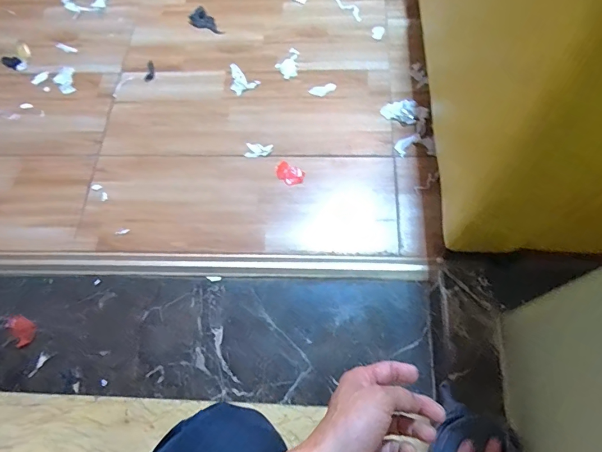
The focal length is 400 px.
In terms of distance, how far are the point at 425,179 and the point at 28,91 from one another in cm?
83.9

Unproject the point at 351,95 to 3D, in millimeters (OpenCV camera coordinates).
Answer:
(105, -268, 834)

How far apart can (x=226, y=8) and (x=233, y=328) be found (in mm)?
733

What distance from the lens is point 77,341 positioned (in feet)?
2.162

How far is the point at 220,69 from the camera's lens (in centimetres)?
86.9

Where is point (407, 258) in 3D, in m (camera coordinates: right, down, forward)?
(0.184, 0.056, 0.700)

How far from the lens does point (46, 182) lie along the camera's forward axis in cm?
77.5

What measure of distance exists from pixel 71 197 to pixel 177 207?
0.680 feet

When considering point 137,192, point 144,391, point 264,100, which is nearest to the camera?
point 144,391

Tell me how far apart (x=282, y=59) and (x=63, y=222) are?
54.8 centimetres

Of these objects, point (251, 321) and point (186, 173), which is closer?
point (251, 321)

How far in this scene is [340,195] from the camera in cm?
74.3

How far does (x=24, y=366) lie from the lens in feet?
2.132

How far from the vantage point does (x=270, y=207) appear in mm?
744

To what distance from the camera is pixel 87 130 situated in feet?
2.668

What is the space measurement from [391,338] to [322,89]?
51.1 cm

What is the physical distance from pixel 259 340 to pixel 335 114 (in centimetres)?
45.9

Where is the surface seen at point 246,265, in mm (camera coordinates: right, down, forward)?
(-94, 68, 701)

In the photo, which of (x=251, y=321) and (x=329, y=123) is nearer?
(x=251, y=321)

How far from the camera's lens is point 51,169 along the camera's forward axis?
0.781 m

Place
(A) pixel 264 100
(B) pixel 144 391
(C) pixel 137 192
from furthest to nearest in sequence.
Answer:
(A) pixel 264 100, (C) pixel 137 192, (B) pixel 144 391

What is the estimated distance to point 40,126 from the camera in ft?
2.701

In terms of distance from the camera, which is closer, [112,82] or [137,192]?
[137,192]
